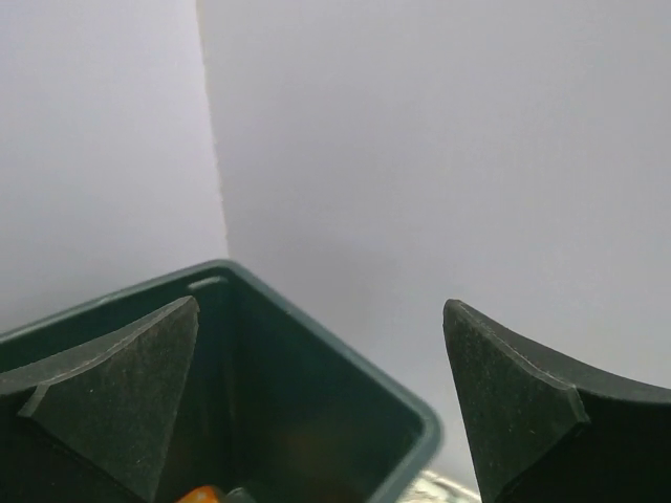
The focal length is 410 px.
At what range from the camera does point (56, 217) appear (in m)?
0.343

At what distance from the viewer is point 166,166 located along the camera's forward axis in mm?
433

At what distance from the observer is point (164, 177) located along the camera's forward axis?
1.424 ft

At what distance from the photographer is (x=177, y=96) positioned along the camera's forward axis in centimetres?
42.7

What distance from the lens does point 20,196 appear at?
0.314 metres

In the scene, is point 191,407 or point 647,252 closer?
point 647,252

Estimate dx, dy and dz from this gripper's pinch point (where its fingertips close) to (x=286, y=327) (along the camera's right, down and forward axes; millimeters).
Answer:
(-38, 42, 205)

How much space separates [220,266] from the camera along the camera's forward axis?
0.397 meters

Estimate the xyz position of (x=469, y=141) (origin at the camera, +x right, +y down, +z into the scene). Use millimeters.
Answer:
(117, -103, 368)

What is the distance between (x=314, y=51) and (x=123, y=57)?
0.172m

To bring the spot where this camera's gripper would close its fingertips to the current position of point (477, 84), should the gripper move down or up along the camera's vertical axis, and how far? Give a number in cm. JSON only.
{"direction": "up", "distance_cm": 16.4}

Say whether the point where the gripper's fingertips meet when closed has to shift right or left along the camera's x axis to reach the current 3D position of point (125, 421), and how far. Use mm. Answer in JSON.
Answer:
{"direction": "left", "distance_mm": 45}

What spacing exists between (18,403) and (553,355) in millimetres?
104

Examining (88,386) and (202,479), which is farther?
(202,479)

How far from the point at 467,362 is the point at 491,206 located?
29.0cm

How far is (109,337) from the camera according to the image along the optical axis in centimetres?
10.5

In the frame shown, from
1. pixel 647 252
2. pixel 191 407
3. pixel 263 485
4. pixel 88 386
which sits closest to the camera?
pixel 88 386

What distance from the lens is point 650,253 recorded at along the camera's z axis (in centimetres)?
33.7

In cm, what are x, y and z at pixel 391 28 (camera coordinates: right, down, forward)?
(4.6, -19.9, 35.6)

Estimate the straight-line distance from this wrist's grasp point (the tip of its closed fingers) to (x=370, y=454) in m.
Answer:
0.212

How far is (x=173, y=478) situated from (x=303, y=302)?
0.834ft

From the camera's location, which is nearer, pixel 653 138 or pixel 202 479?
pixel 653 138

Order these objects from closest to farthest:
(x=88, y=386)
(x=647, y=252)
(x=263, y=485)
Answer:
(x=88, y=386) < (x=647, y=252) < (x=263, y=485)

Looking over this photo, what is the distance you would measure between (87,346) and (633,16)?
37.4 centimetres

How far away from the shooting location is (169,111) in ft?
1.382

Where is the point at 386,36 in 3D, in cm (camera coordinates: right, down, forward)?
(4.2, -19.5, 36.0)

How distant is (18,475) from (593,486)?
3.71 inches
